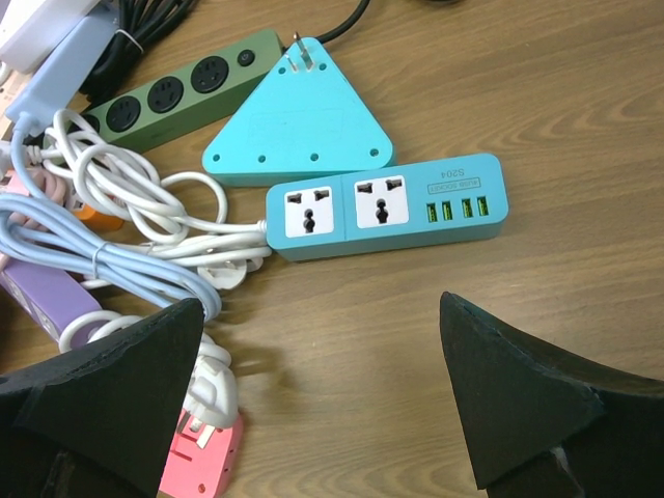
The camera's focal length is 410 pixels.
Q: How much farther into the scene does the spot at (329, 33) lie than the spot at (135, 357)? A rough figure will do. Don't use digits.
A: ten inches
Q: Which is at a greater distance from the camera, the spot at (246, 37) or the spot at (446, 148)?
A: the spot at (246, 37)
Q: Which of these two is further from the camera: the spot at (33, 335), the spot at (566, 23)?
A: the spot at (33, 335)
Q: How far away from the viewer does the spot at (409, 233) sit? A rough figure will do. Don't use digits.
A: ten inches
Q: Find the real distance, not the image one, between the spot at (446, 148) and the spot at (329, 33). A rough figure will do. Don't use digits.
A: six inches
